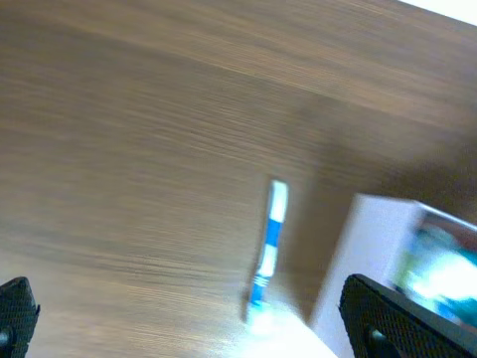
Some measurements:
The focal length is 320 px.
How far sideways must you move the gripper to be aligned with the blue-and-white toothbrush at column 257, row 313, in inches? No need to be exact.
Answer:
3 in to the right.
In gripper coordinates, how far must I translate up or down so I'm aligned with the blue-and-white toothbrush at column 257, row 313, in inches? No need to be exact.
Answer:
10 in down.
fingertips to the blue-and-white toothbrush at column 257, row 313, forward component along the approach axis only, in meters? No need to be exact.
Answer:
0.22 m.
